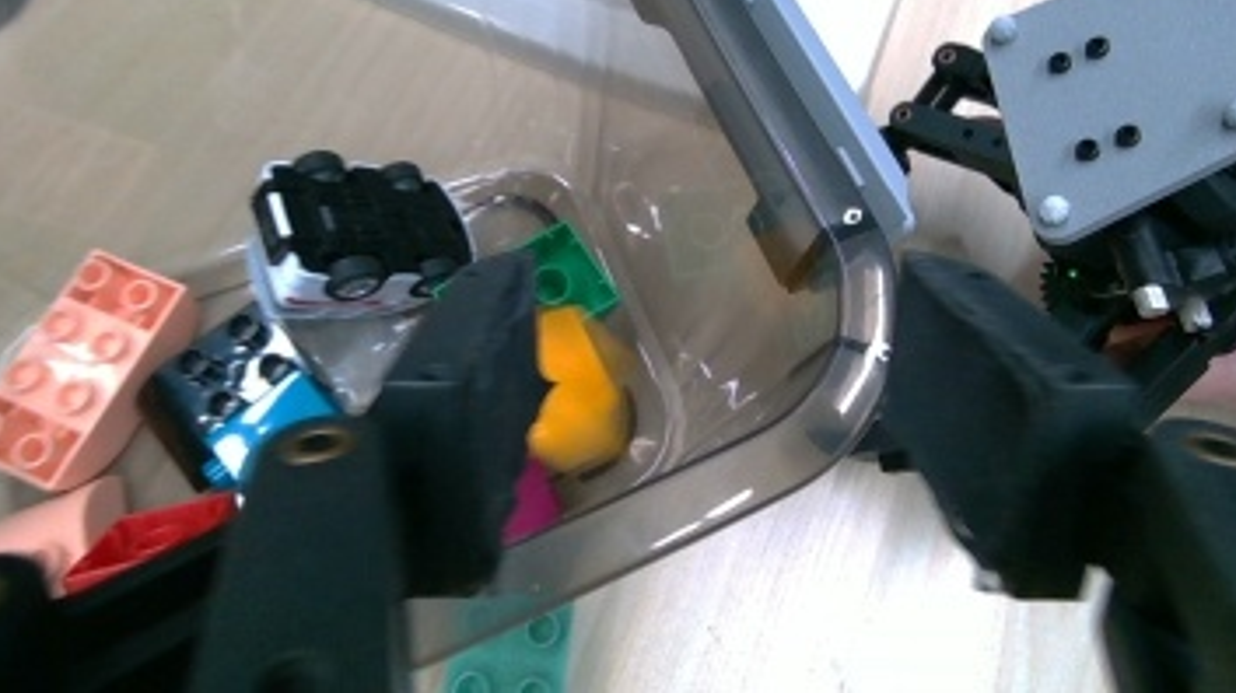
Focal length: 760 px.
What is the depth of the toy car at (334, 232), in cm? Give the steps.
Physical size ≈ 6.1 cm
Edges: (260, 232), (467, 232)
Apparent size = 467 - 260 = 207 px
Distance = focal length · physical size / apparent size = 760 · 6.1 / 207 = 22.4 cm
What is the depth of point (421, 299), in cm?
23.7
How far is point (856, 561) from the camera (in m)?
0.23
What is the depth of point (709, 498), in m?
0.11
